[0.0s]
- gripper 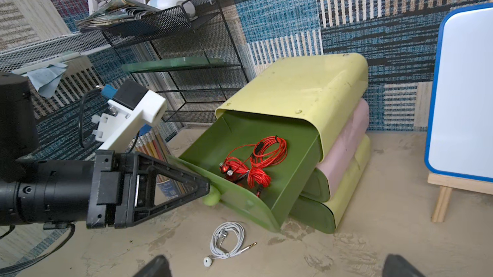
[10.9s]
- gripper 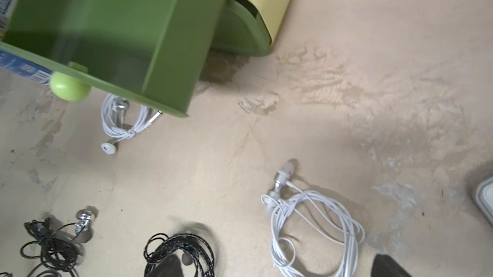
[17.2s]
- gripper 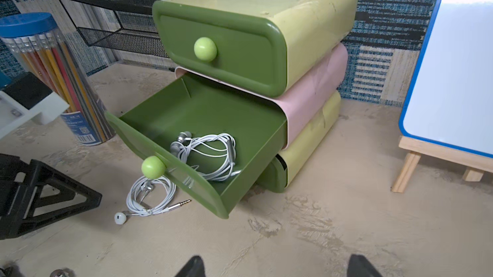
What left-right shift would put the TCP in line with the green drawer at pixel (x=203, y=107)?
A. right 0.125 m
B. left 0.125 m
B
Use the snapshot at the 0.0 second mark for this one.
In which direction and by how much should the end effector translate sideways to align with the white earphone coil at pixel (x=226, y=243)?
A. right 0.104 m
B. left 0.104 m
B
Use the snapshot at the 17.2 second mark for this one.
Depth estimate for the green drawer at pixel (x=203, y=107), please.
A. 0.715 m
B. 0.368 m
B
